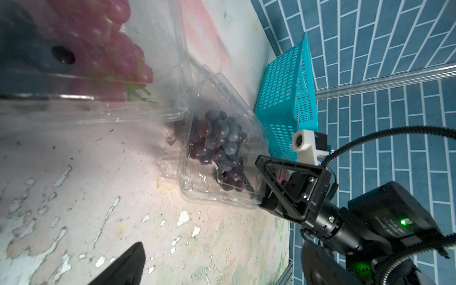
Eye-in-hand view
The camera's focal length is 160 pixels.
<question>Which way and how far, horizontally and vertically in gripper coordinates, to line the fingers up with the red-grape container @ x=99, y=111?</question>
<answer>Left: 11.1 cm / up: 5.4 cm</answer>
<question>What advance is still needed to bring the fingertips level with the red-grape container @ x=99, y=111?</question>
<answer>8.1 cm</answer>
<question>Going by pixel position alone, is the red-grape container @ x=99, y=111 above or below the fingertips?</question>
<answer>Above</answer>
